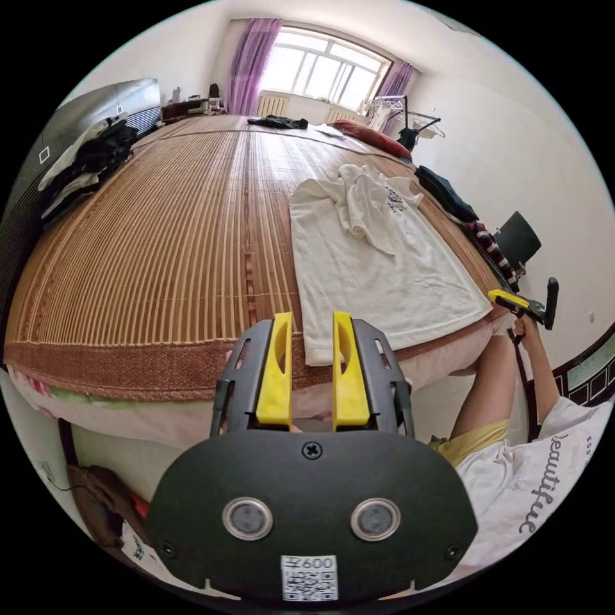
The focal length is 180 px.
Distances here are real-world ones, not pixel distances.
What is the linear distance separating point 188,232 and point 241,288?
0.18 meters

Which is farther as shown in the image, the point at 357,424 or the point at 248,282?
the point at 248,282

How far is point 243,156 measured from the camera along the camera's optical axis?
49.9 centimetres

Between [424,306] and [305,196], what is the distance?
0.40 metres

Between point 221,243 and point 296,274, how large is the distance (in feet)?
0.51

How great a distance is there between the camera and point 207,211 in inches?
12.95

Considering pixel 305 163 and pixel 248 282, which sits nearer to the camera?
pixel 248 282

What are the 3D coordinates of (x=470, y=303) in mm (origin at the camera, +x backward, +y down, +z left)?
(-422, -32, -486)

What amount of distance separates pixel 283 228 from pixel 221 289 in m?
0.19

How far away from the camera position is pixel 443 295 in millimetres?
398

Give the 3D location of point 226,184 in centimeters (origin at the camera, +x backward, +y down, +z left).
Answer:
(-39.1, -35.6, 23.2)

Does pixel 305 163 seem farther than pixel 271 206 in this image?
Yes

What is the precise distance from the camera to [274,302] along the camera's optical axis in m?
0.27

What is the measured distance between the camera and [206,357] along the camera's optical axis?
0.21 metres

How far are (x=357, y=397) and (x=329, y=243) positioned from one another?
34.2 cm

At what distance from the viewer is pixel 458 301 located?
0.41 metres

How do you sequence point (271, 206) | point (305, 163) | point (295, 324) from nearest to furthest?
point (295, 324), point (271, 206), point (305, 163)

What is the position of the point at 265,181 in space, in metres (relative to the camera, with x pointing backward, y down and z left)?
(-0.435, -0.386, 0.132)

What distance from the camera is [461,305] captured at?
0.41 m

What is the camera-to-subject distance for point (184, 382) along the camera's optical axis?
0.611 ft

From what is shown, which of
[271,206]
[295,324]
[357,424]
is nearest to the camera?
[357,424]

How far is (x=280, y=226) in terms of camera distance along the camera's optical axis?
35.5 cm

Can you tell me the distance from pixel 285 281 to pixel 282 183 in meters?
0.36
